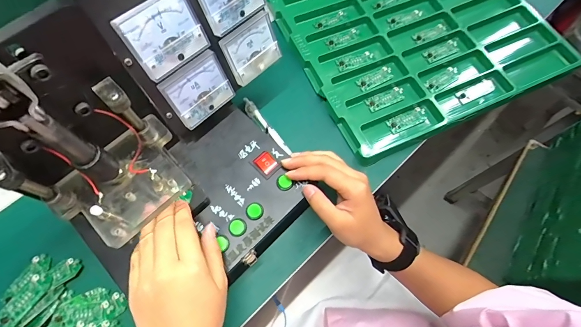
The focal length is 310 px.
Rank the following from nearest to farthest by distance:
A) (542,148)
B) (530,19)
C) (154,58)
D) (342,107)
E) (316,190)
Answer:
(154,58) → (316,190) → (342,107) → (530,19) → (542,148)

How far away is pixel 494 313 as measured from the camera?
12.30 inches

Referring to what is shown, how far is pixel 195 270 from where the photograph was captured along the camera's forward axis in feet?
0.827

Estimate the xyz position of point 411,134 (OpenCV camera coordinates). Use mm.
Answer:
(159, -39, 406)

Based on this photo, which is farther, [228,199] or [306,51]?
[306,51]

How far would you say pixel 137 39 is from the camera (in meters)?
0.260

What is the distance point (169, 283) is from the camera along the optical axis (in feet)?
0.797

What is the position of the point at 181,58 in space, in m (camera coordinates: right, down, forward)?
(-0.102, -0.098, 0.287)

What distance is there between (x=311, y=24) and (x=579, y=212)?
55.6 cm

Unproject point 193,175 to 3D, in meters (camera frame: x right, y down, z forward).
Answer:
(-0.107, 0.013, 0.340)

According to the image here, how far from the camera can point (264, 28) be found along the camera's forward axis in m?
0.344

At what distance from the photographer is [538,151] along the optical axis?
72.4 centimetres

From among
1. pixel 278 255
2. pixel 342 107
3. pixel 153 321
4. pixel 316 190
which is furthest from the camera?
pixel 342 107

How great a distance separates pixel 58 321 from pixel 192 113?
0.259m

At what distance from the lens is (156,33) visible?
0.268m

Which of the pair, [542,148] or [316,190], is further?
[542,148]

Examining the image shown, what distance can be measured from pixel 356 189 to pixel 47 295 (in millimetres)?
350

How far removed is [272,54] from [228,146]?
0.392 feet

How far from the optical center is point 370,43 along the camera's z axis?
19.35 inches

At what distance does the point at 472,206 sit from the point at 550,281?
22.66 inches

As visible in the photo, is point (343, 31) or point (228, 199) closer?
point (228, 199)

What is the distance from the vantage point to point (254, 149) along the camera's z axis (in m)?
0.353

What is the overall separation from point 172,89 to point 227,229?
14.9 centimetres
